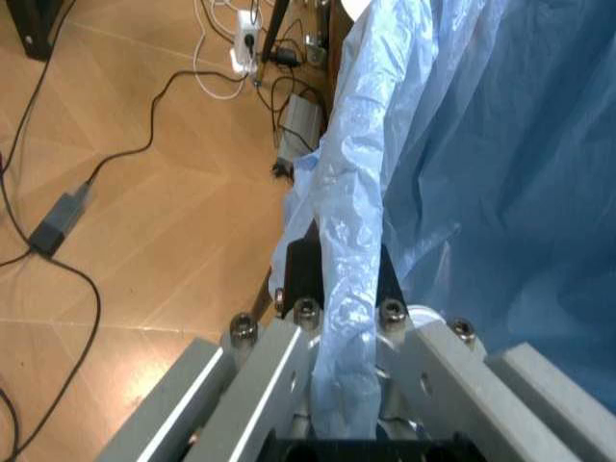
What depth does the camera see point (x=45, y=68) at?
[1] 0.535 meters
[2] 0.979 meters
[2] 0.979 meters

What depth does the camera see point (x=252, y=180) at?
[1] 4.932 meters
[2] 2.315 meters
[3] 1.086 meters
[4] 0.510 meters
[3] 1.086 meters

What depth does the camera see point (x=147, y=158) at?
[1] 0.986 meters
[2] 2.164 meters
[1] 0.986 meters

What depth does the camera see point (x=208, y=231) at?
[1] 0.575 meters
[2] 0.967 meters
[2] 0.967 meters

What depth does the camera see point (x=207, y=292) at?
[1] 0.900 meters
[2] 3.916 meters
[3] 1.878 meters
[1] 0.900 meters

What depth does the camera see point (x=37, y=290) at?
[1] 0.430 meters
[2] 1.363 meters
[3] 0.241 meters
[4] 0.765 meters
[4] 0.765 meters

